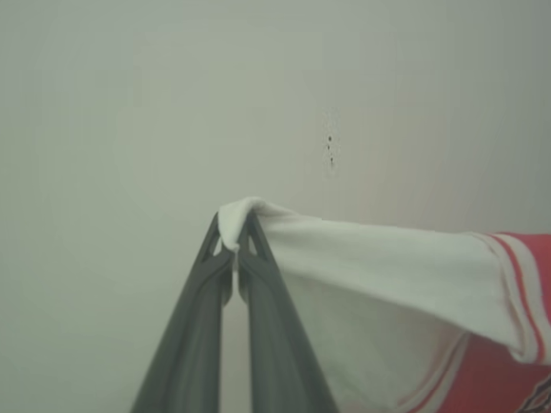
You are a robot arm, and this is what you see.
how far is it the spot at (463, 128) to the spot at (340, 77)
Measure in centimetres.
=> 17.8 cm
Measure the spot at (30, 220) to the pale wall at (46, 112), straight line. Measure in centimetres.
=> 12.9 cm
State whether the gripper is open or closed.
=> Closed, pinching some cloth
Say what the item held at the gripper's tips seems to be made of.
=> It seems to be made of soft fabric.
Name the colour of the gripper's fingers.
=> Dark grey
